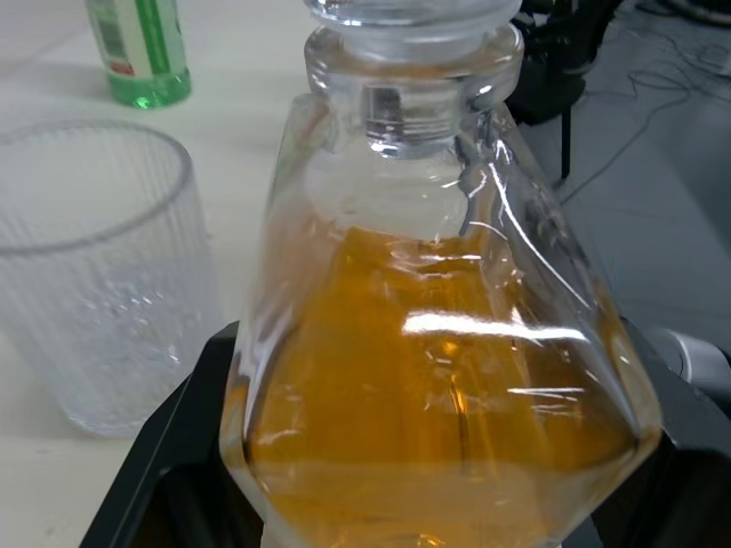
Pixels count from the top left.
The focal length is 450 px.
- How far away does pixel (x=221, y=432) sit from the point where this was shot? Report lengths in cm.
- 6.3 cm
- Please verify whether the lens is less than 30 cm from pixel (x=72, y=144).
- Yes
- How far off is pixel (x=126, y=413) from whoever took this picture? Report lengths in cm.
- 15.3 cm
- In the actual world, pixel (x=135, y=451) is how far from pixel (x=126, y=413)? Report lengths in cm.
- 10.6 cm
